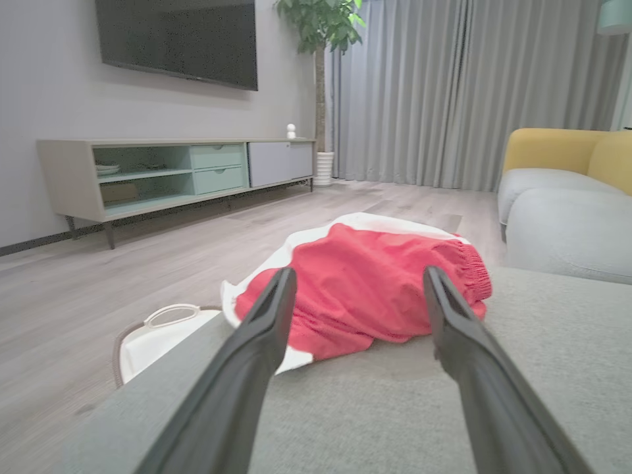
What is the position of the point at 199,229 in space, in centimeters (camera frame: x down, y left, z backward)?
(-4.3, 68.0, -200.0)

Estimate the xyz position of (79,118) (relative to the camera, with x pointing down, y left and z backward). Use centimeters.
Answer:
(-61.2, 121.0, -180.5)

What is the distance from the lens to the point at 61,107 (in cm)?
172.7

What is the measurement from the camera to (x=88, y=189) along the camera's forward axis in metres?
1.588

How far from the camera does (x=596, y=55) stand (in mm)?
2713

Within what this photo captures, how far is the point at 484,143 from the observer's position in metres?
3.349

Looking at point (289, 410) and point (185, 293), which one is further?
point (185, 293)

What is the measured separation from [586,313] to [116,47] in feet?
7.417

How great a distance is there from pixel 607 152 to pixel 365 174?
99.31 inches

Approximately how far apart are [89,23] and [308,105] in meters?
2.128

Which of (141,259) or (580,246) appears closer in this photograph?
(580,246)

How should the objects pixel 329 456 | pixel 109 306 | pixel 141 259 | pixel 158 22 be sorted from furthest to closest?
pixel 158 22, pixel 141 259, pixel 109 306, pixel 329 456

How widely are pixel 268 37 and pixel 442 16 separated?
1.852m

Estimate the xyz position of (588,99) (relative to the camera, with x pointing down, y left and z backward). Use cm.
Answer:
(-135.8, -264.5, -281.8)

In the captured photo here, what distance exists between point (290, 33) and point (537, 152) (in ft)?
8.117

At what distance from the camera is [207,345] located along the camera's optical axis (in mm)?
338

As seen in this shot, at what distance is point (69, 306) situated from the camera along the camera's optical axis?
1.172 m

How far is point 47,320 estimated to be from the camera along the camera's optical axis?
3.568ft

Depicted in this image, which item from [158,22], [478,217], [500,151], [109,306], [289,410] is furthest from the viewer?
[500,151]

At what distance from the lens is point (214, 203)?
2662 millimetres

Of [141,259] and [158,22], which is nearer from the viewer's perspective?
[141,259]

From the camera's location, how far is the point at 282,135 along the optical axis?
3266mm

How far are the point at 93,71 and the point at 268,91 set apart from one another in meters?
1.468
